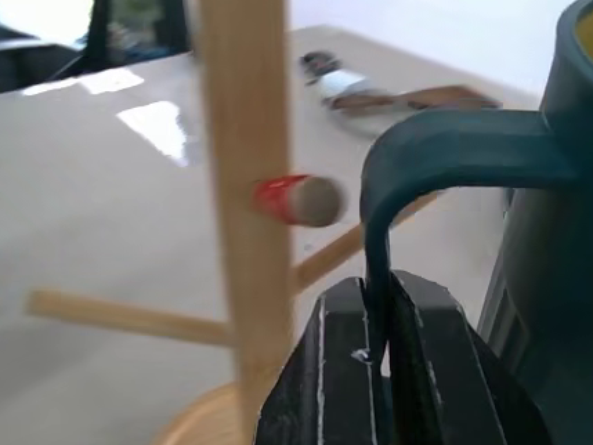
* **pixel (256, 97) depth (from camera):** 5.7 in.
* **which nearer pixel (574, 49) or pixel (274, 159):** Pixel (574, 49).
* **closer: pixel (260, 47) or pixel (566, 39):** Pixel (566, 39).
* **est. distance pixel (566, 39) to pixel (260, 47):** 3.1 in.
